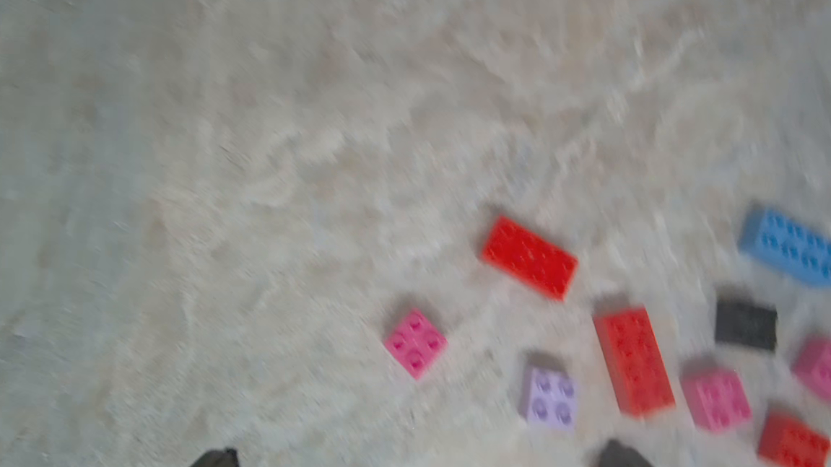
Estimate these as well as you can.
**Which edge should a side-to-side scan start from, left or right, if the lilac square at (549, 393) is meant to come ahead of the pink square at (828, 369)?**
Left

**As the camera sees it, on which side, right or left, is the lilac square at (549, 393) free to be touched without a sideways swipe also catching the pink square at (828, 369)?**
Left

